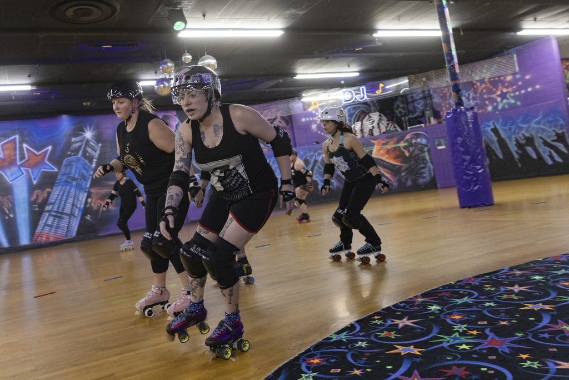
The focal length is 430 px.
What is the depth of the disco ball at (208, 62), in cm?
716.4
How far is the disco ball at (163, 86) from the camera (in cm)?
731.8
